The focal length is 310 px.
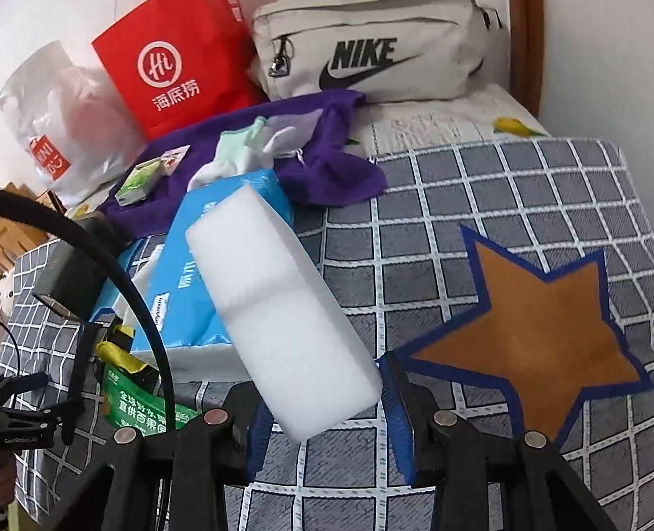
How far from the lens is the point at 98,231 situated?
28.7 centimetres

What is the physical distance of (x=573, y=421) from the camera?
0.118m

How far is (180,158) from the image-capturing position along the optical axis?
411mm

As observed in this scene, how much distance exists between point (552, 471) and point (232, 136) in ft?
1.283

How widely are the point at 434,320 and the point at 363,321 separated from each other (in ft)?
0.152

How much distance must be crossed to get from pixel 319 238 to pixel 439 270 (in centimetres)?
9.8

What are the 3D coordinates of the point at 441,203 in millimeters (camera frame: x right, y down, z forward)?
(96, -53, 243)

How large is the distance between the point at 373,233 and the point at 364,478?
0.175 meters

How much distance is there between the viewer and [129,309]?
0.185 meters

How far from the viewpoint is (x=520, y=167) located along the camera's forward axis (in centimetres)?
23.2

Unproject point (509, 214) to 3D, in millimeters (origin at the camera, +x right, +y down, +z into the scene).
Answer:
(151, -44, 221)

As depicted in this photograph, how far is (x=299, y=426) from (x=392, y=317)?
121mm

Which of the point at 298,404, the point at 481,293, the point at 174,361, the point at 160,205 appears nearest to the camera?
the point at 298,404

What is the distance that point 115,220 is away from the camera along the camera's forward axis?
30.6cm

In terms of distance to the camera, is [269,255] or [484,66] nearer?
[269,255]

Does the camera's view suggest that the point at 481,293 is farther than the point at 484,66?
No

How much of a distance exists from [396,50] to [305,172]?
24.7 cm

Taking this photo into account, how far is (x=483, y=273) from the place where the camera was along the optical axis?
196mm

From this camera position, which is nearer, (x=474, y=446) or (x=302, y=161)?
(x=474, y=446)

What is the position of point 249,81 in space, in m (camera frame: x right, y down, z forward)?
(-0.124, -0.295, 0.416)

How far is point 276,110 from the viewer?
1.288 feet

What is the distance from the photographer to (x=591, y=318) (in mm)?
149

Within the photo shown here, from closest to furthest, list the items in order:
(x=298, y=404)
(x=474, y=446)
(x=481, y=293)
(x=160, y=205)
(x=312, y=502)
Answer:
1. (x=474, y=446)
2. (x=298, y=404)
3. (x=312, y=502)
4. (x=481, y=293)
5. (x=160, y=205)
